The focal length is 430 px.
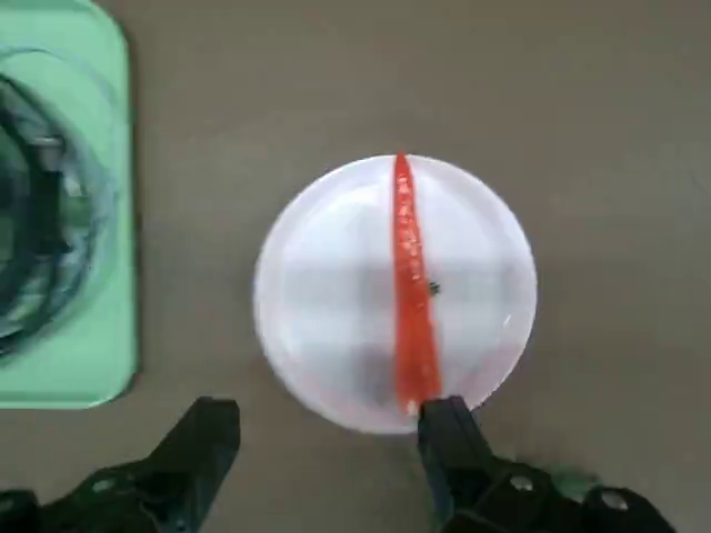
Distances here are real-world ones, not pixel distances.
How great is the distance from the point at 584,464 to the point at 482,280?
0.163m

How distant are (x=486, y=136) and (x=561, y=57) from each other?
74 millimetres

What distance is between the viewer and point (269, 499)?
1.017ft

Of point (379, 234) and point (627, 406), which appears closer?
point (379, 234)

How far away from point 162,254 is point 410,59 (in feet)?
0.696

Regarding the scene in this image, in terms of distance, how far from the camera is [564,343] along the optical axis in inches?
12.10

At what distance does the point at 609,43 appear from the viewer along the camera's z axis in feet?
0.947

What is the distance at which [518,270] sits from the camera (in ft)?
0.938

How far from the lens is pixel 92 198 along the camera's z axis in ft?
0.906

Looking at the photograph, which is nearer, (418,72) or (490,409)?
(418,72)

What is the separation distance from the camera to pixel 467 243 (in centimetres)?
29.1

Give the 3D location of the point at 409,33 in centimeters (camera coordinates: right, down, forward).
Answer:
(3.3, -15.7, 28.3)

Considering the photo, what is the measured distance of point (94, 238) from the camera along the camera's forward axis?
0.914 feet

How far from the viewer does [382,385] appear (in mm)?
297

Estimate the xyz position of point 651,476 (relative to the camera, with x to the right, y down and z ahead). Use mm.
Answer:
(220, 155, 320)

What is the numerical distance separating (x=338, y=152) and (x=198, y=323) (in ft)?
0.496

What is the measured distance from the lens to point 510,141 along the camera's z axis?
29.2 centimetres

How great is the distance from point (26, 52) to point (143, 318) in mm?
185

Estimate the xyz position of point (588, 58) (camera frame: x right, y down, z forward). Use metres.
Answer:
(0.156, -0.145, 0.289)

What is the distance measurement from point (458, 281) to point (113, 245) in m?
0.232
